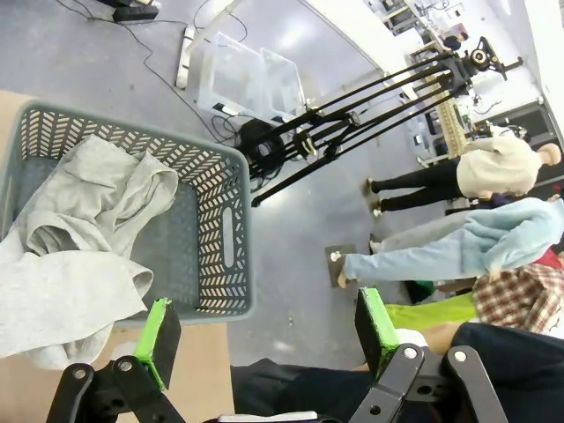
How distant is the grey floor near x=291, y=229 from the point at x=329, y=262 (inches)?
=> ~15.8 inches
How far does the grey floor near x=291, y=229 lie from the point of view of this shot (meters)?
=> I'd estimate 1.986 meters.
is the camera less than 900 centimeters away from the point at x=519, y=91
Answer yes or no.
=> yes
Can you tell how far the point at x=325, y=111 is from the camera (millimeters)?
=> Close to 1218 millimeters.
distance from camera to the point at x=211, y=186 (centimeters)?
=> Maybe 48.4 centimeters.
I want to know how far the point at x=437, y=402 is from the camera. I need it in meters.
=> The point at x=437, y=402 sits about 0.085 meters away.
